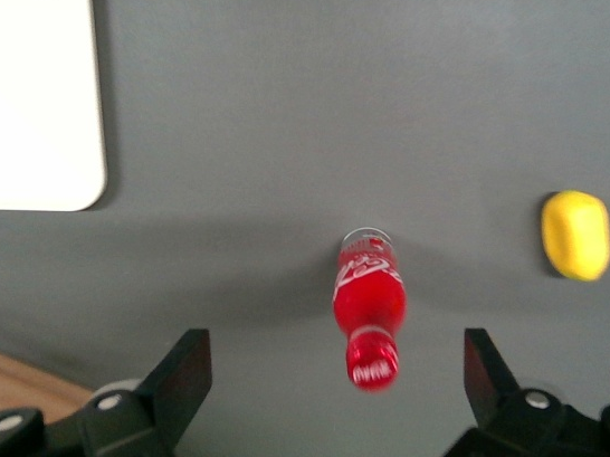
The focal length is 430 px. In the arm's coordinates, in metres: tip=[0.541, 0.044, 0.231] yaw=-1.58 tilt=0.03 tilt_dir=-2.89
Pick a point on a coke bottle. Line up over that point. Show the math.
Coke bottle: pixel (369, 315)
Where the gripper would land: (347, 206)
Gap right in the picture ~ 0.015 m
Gap up in the picture ~ -0.034 m
Picture right, in the arm's axes = (cos(yaw), sin(yaw)) = (cos(-1.58), sin(-1.58)) = (-0.009, -1.000)
Picture up, in the arm's axes = (-sin(yaw), cos(yaw)) = (1.000, -0.009)
Move = gap right * picture right + gap up * picture up = 0.015 * (-0.009, -1.000) + (-0.034) * (1.000, -0.009) = (-0.034, -0.015) m
New position = tip + move = (0.541, 0.044) + (-0.034, -0.015) = (0.507, 0.029) m
Distance to move = sqrt((-0.034)**2 + (-0.015)**2) = 0.037 m
Already lined up (within 0.02 m)? 0.037 >= 0.02, so no
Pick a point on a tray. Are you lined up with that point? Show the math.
Tray: pixel (44, 67)
Where the gripper would land: (347, 206)
Gap right in the picture ~ -0.253 m
Gap up in the picture ~ 0.128 m
Picture right, in the arm's axes = (cos(yaw), sin(yaw)) = (cos(-1.58), sin(-1.58)) = (-0.009, -1.000)
Picture up, in the arm's axes = (-sin(yaw), cos(yaw)) = (1.000, -0.009)
Move = gap right * picture right + gap up * picture up = -0.253 * (-0.009, -1.000) + 0.128 * (1.000, -0.009) = (0.130, 0.252) m
New position = tip + move = (0.541, 0.044) + (0.130, 0.252) = (0.671, 0.296) m
Distance to move = sqrt(0.130**2 + 0.252**2) = 0.284 m
Lined up (within 0.02 m)? 0.284 >= 0.02, so no
